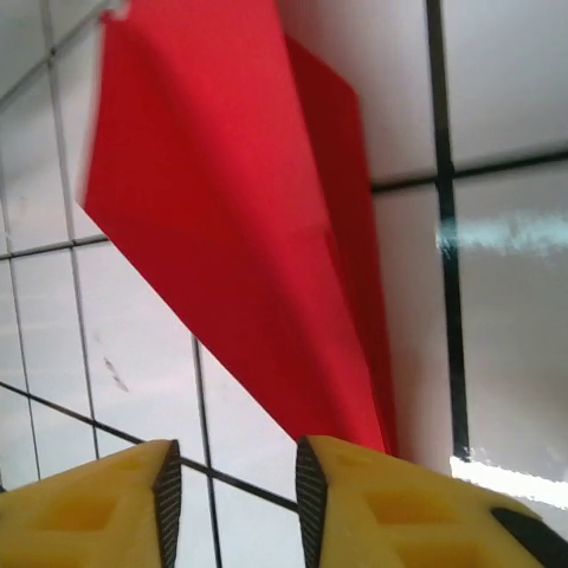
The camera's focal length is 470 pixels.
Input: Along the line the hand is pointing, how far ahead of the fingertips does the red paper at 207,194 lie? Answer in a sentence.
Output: For the fingertips to be even with the red paper at 207,194, the arm must advance 9.1 cm.
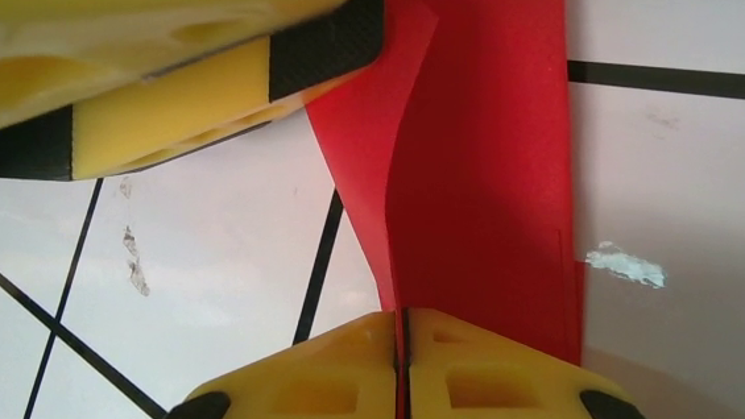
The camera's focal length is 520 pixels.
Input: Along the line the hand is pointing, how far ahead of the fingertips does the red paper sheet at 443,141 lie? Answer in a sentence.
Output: For the fingertips to be even with the red paper sheet at 443,141, the arm must advance 2.3 cm.
